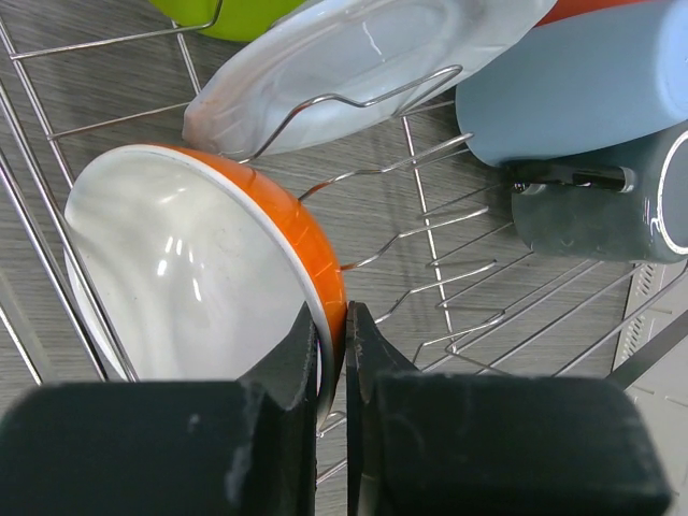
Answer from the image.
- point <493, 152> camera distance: 25.6 centimeters
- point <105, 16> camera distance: 18.8 centimeters
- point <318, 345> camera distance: 11.2 centimeters
